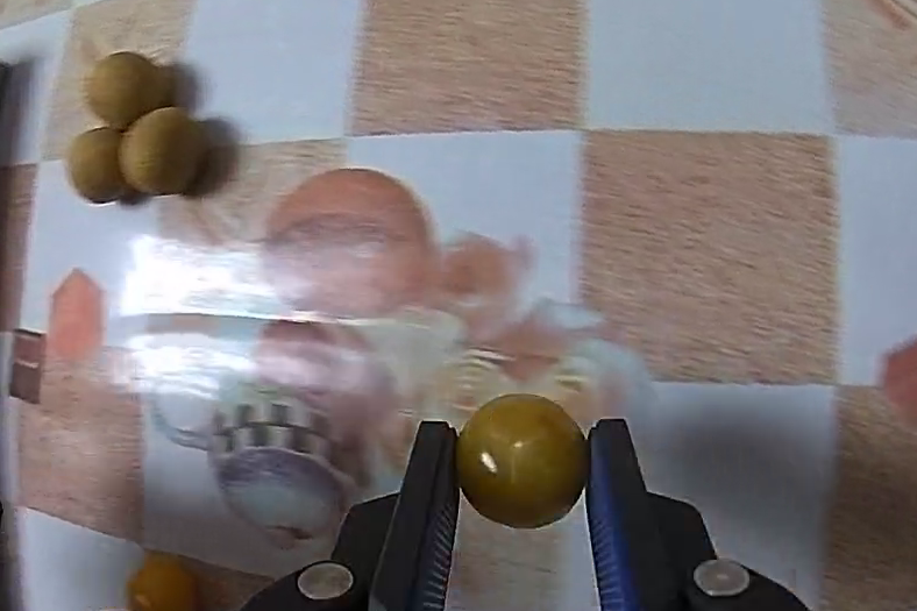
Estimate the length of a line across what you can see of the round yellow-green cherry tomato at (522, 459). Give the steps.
Physical size: about 2.3 cm
Opposite edges: (522, 392), (522, 528)
Size in the image = 528 - 392 = 136 px
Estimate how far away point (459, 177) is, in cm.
19.1
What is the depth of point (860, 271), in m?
0.168
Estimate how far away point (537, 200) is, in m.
0.186
